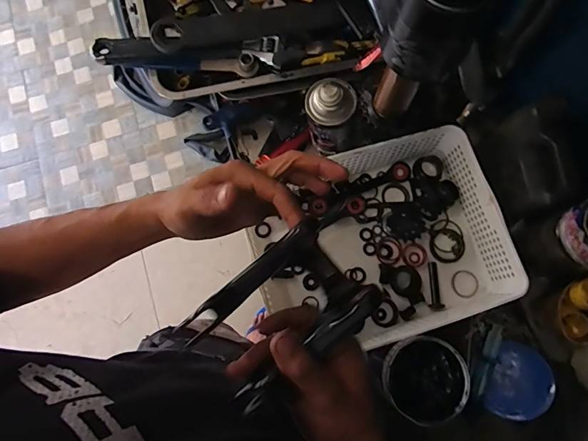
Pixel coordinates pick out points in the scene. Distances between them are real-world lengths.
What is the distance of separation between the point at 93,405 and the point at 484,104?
0.643 meters

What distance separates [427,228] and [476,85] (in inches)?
8.96

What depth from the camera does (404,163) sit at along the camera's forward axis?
0.617 m

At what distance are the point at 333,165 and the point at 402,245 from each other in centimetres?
26.8

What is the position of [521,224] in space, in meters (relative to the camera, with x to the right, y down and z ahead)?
(0.297, 0.005, 0.531)

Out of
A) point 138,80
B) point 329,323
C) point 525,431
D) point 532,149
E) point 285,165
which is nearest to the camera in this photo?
point 329,323

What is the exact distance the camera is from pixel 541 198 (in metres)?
0.482

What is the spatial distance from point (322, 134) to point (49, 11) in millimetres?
1773

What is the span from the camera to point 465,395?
0.492 metres

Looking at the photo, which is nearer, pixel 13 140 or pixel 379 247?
pixel 379 247

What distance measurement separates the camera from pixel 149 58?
0.563 meters

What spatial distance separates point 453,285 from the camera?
58.2 cm

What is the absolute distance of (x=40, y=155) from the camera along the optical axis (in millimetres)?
1538

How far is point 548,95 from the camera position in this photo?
464 mm

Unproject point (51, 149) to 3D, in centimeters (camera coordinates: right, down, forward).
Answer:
(-93.2, -27.2, 155.5)

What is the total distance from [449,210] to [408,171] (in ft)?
0.279

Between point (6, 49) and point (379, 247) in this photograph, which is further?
point (6, 49)

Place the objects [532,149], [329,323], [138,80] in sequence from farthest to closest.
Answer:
[138,80], [532,149], [329,323]

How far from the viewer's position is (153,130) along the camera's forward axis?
62.04 inches

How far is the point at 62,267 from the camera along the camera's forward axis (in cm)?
40.5

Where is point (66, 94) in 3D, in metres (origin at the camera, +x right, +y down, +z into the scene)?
(-0.917, -0.507, 1.631)

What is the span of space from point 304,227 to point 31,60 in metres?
1.815

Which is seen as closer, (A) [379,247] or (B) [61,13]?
(A) [379,247]
